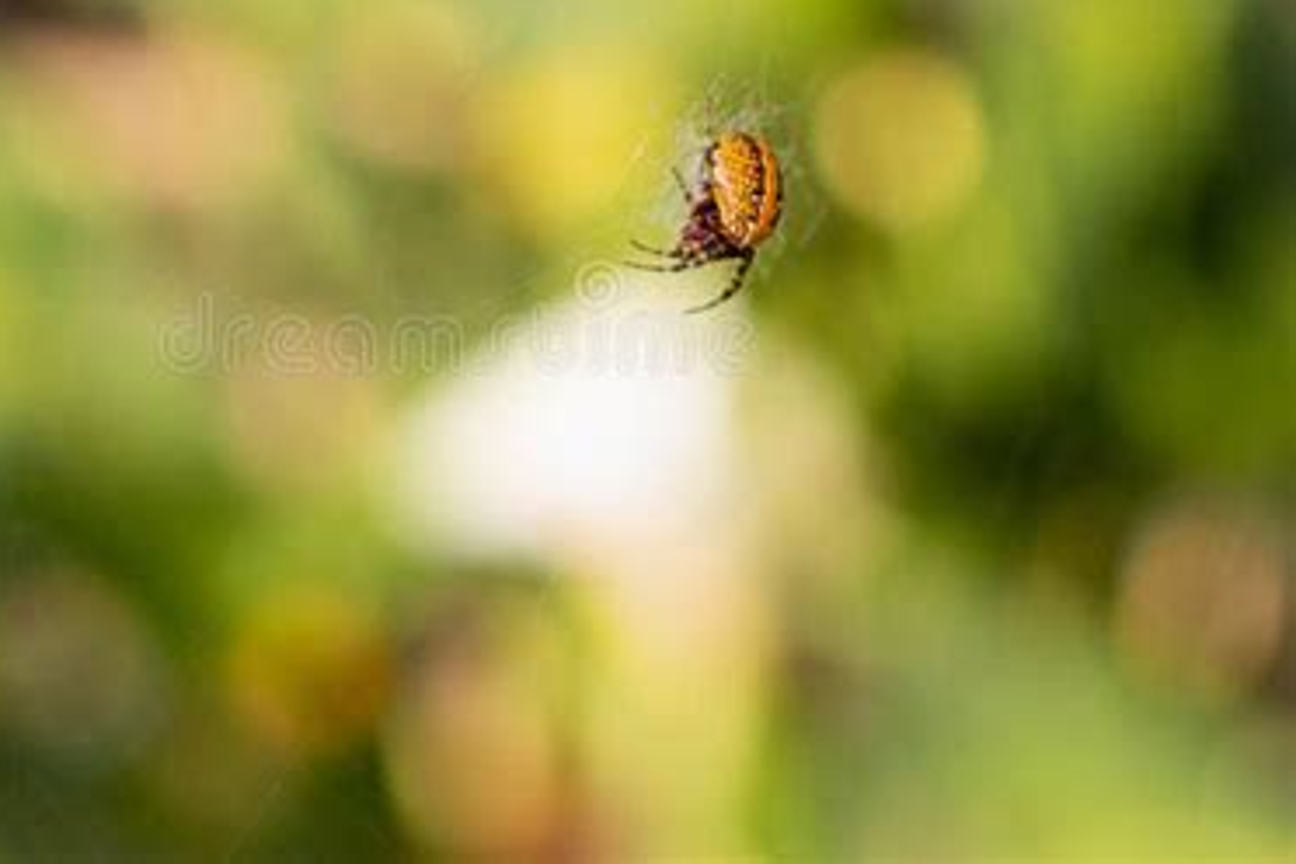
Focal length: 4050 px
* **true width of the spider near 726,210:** 1 cm
